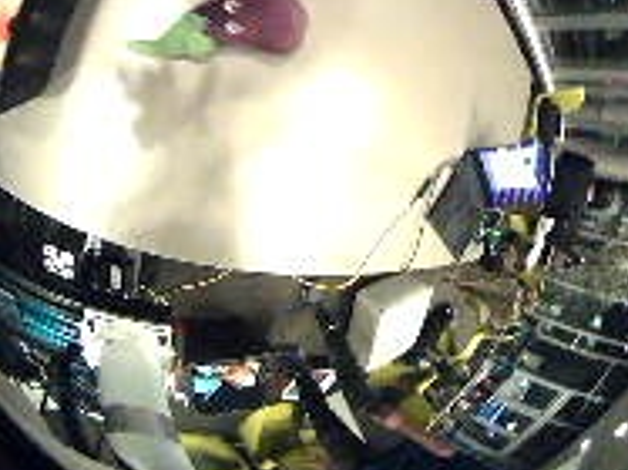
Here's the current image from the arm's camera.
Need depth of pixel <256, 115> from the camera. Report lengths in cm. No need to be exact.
33 cm
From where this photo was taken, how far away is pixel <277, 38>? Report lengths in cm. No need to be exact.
23 cm
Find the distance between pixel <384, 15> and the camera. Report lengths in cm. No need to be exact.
33 cm
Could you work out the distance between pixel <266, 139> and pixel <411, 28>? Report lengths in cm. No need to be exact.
38 cm
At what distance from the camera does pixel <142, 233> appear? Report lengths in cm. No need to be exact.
35 cm
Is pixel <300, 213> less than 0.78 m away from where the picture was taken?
yes
